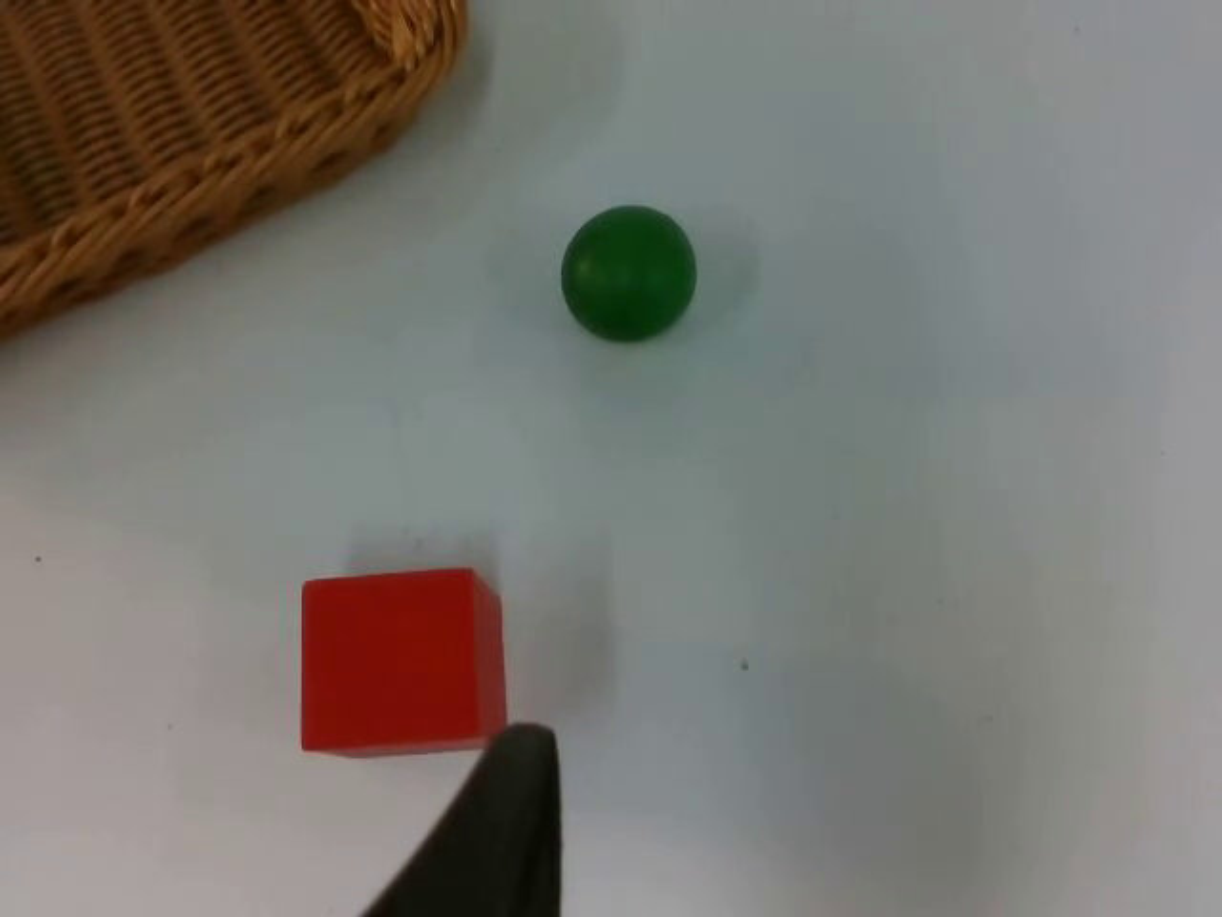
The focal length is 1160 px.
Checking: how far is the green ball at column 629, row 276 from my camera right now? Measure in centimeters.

35.9 centimeters

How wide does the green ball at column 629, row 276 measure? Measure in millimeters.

42 millimeters

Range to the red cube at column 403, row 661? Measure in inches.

12.5 inches

